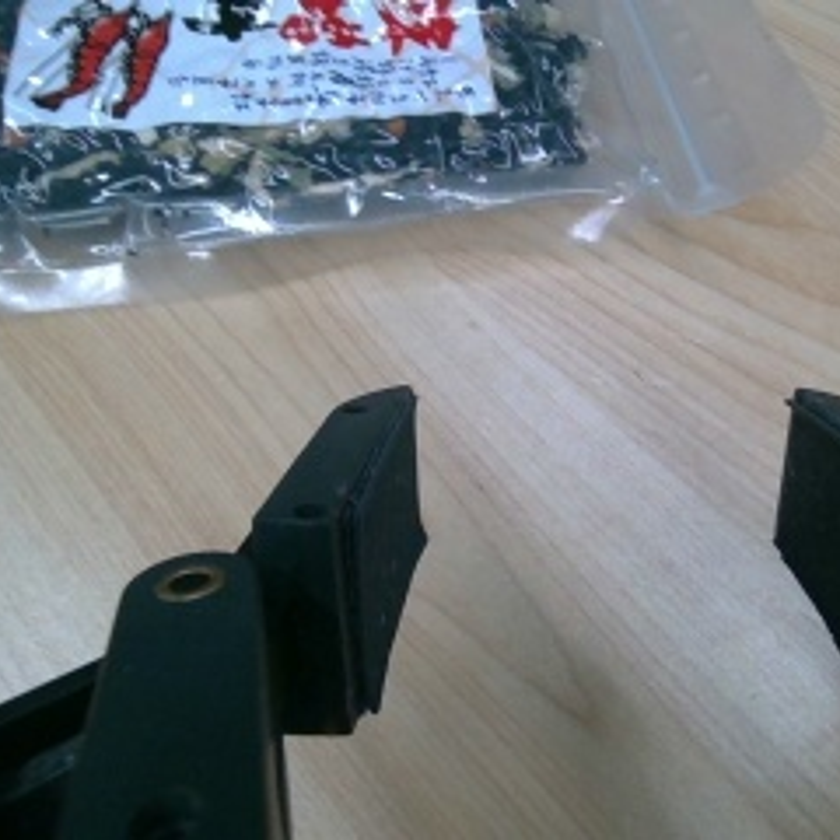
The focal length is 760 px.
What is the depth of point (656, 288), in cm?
18.7
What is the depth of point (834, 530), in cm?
9.1
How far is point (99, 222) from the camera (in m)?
0.17
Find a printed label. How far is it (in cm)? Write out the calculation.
Position in the image: (134, 64)
Opposite edges: (12, 64), (488, 64)
Apparent span = 488 - 12 = 476 px
True span: about 11.8 cm
Distance from the camera = focal length * true span / apparent span = 760 * 11.8 / 476 = 18.8 cm
